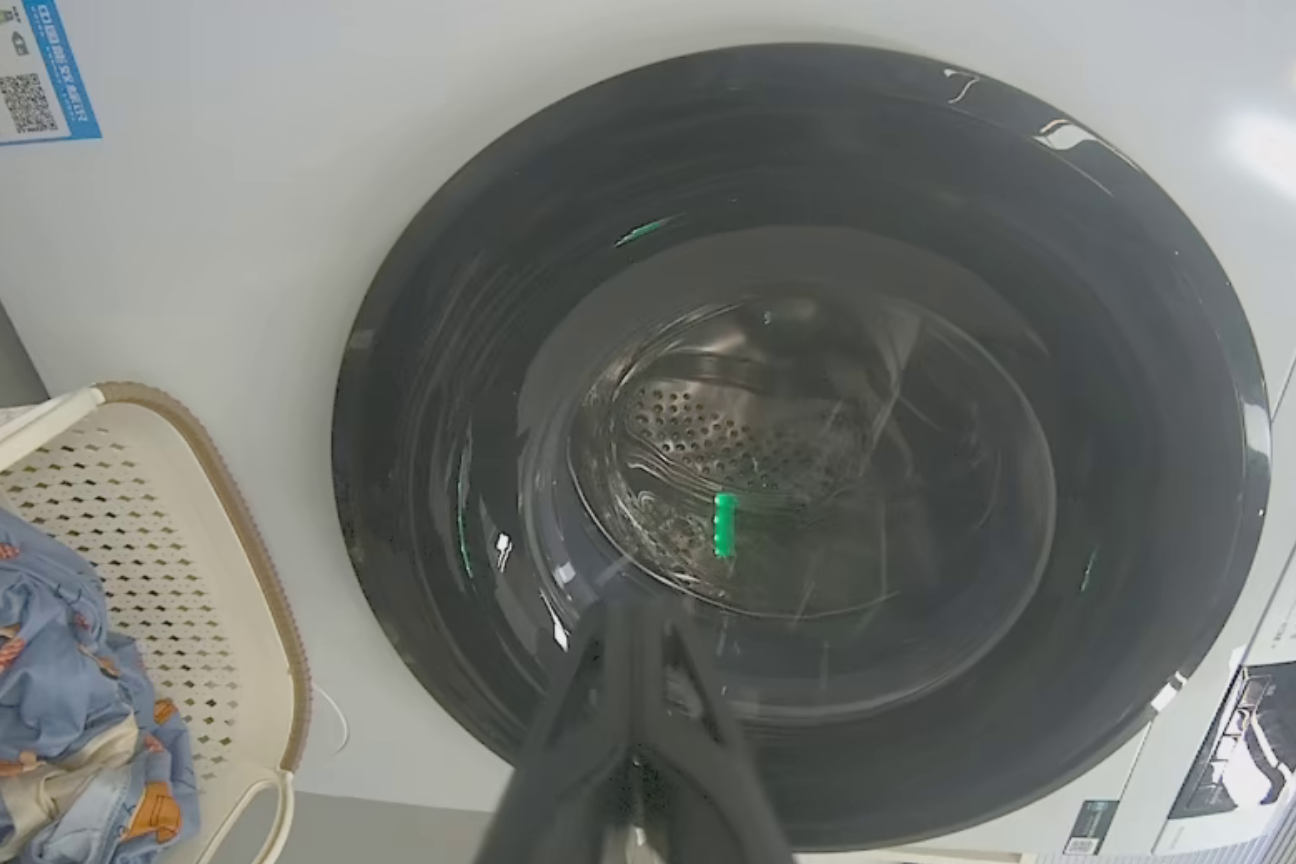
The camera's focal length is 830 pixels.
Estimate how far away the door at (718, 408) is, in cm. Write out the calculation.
Physical span ≈ 44.1 cm
Opposite edges: (364, 300), (1246, 571)
Span in pixels = √((1246 − 364)² + (571 − 300)²) = 923 px
Depth = focal length × physical span ÷ span in pixels = 830 × 44.1 ÷ 923 = 39.7 cm
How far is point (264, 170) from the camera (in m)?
0.38
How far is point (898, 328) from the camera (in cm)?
42.2
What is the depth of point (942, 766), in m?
0.50
